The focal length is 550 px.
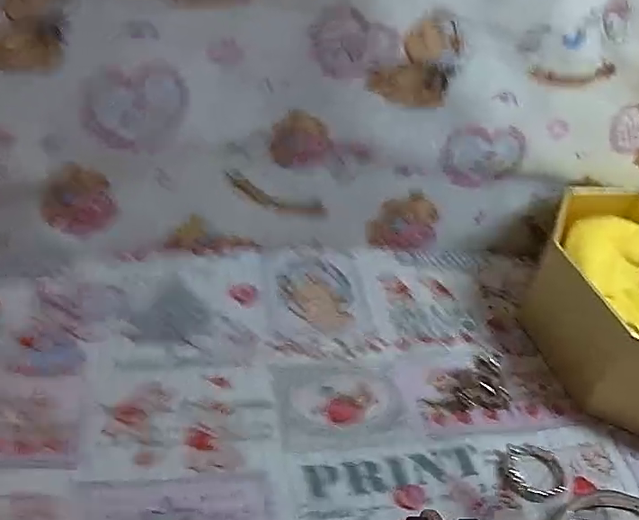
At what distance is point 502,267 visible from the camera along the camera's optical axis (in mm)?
235

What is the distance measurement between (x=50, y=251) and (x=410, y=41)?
0.150 m

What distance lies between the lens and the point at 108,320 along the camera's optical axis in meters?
0.180

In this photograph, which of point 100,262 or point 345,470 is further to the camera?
point 100,262

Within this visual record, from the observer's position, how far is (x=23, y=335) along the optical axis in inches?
6.66

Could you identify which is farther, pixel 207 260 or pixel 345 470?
pixel 207 260

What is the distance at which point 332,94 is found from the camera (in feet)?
0.609

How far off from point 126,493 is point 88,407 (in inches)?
1.26

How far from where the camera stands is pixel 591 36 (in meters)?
0.181

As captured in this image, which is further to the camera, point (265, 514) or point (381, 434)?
point (381, 434)

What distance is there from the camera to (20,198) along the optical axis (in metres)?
0.183

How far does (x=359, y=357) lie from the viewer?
0.182 meters

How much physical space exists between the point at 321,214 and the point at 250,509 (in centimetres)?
12.0

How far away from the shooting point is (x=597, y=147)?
0.215m

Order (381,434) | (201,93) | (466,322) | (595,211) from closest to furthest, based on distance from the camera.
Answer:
1. (381,434)
2. (201,93)
3. (466,322)
4. (595,211)

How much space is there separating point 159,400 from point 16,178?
9.8cm

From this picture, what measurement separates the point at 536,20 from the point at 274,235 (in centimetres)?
12.8

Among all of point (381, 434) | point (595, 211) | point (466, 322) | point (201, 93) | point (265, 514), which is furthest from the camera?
point (595, 211)

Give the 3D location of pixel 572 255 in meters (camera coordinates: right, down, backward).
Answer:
(0.098, -0.005, -0.200)

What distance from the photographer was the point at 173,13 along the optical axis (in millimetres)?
158

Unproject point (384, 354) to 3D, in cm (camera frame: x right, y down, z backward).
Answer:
(2.2, 3.2, -18.4)

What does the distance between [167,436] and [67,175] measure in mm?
101

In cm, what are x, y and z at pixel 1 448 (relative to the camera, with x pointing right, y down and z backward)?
(-9.5, 4.6, -13.4)
